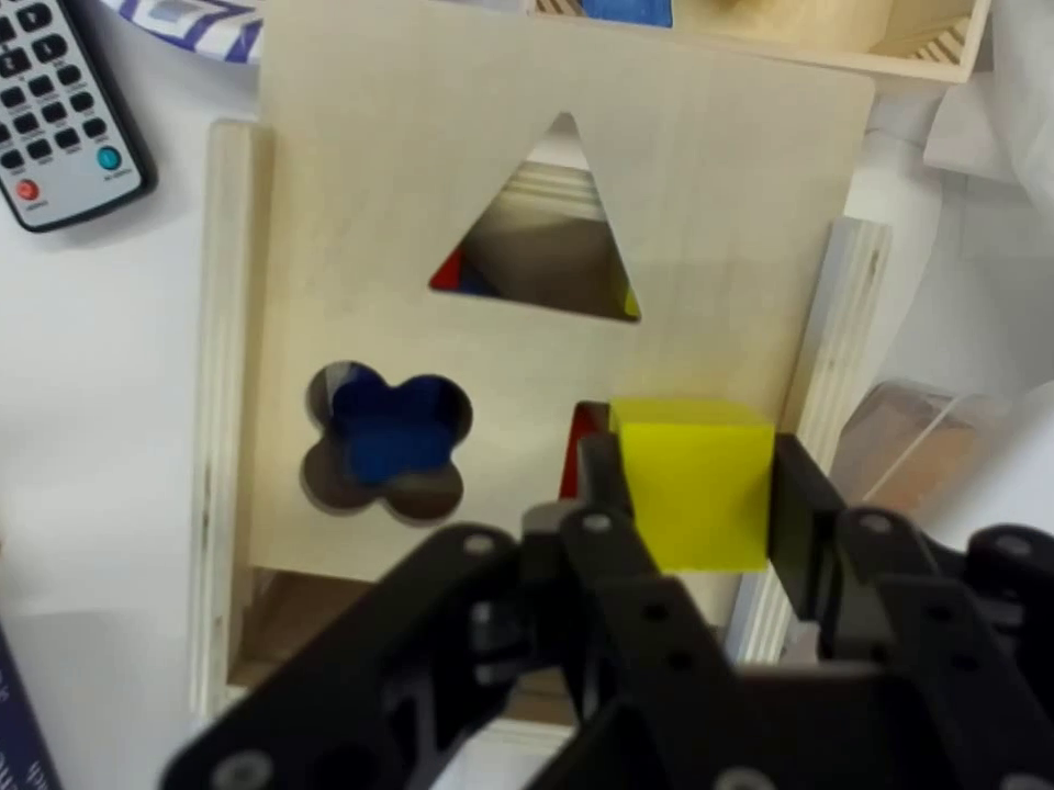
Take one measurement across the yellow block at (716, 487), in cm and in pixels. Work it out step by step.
Actual span ≈ 2.7 cm
Endpoints: (627, 485), (770, 489)
Span in the image = √((770 - 627)² + (489 - 485)²) = 143 px
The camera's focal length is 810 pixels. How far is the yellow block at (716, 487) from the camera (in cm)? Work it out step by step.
Depth = focal length × actual span / span in the image = 810 × 2.7 / 143 = 15.3 cm
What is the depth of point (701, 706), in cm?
8.0
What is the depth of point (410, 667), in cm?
9.6
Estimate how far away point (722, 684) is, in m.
0.084
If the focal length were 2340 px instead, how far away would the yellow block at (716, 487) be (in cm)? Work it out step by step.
Depth = focal length × actual span / span in the image = 2340 × 2.7 / 143 = 44.2 cm
